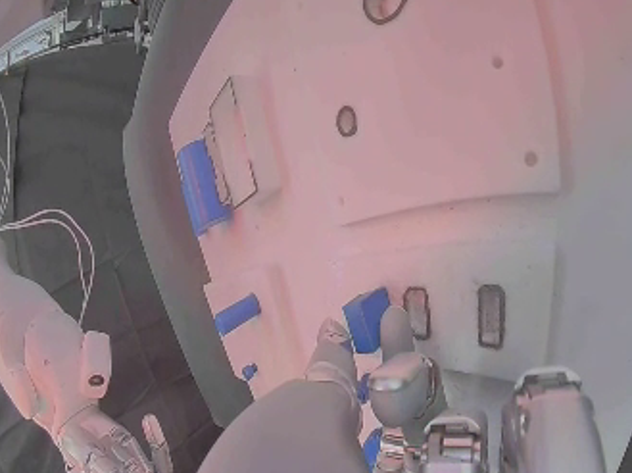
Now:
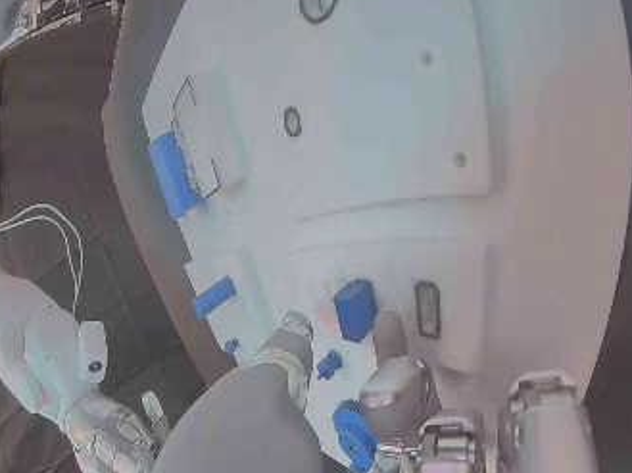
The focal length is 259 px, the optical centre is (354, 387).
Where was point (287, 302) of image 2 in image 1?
[324, 316]
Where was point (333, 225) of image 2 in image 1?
[384, 231]
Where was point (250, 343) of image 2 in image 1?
[271, 366]
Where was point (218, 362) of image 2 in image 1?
[229, 392]
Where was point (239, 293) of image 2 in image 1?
[264, 311]
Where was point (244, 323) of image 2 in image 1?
[267, 345]
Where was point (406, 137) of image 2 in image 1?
[474, 136]
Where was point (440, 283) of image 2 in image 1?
[506, 287]
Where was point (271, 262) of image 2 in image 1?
[306, 276]
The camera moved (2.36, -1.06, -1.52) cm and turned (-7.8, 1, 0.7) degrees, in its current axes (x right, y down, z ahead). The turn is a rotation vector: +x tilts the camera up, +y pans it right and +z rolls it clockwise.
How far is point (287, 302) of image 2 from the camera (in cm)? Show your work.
In image 1: (324, 316)
Lens distortion: too large to triangulate
Depth by eye ≈ 19.5 cm
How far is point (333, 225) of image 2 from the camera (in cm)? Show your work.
In image 1: (384, 231)
Lens distortion: too large to triangulate
Depth by eye ≈ 12.8 cm
